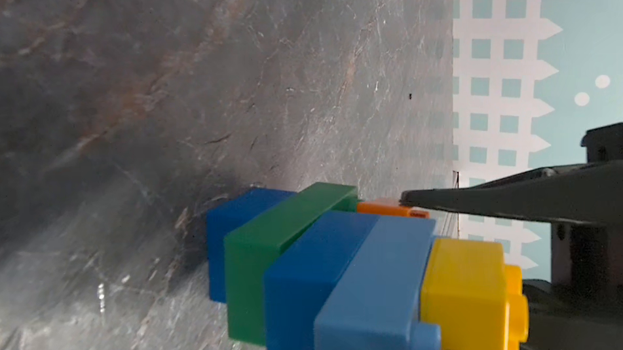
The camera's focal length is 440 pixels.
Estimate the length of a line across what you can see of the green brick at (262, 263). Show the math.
Physical span ~ 5.7 cm
Endpoints: (227, 316), (318, 182)
Span in pixels = sqrt((318 - 227)**2 + (316 - 182)**2) = 162 px
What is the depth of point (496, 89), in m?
0.722
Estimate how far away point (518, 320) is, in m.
0.104
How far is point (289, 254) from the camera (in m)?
0.120
